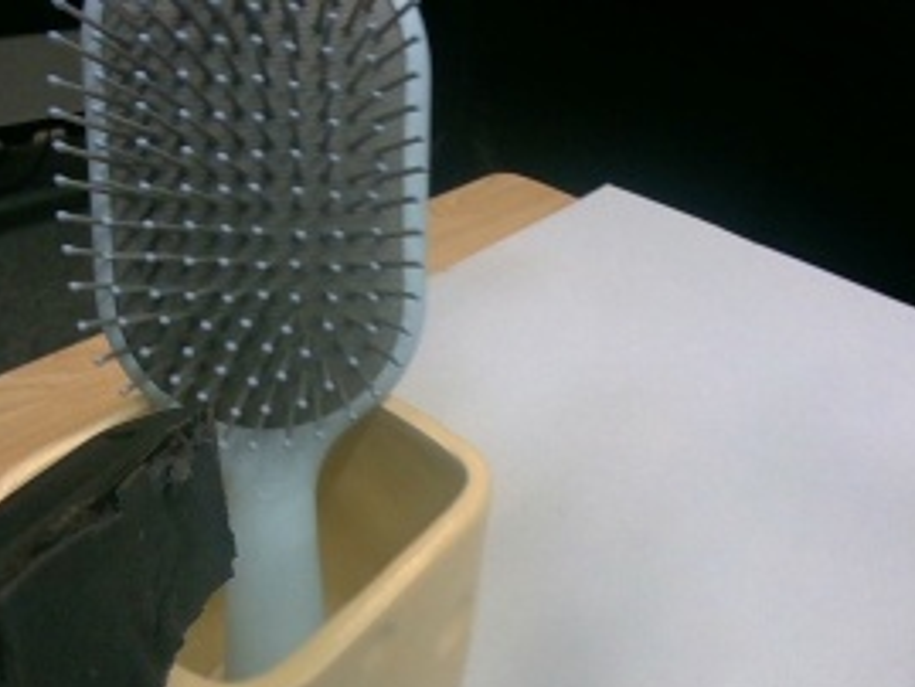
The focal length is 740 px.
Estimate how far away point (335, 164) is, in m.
0.151
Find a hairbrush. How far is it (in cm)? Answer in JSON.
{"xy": [253, 120], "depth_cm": 14.5}
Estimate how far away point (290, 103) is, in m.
0.145
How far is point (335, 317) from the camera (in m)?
0.159
